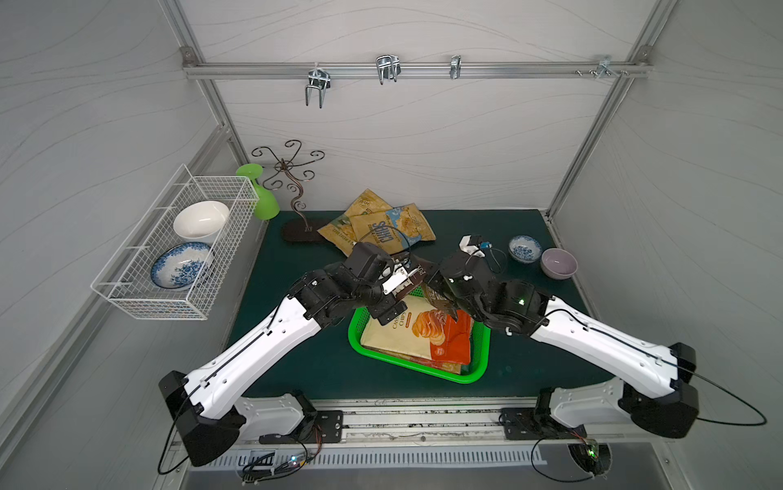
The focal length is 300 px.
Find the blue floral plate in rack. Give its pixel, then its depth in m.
(177, 267), 0.658 m
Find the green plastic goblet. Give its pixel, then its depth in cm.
(268, 208), 97.7 cm
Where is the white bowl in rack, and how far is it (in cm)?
(203, 219), 73.0 cm
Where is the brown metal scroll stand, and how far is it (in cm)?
(297, 232), 115.0 cm
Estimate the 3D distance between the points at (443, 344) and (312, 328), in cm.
47.1
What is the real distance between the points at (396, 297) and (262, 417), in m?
0.339
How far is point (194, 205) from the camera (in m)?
0.722
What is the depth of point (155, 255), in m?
0.649
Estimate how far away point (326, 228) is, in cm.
115.1
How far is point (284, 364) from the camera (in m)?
0.458
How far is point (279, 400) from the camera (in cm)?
60.1
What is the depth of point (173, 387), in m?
0.393
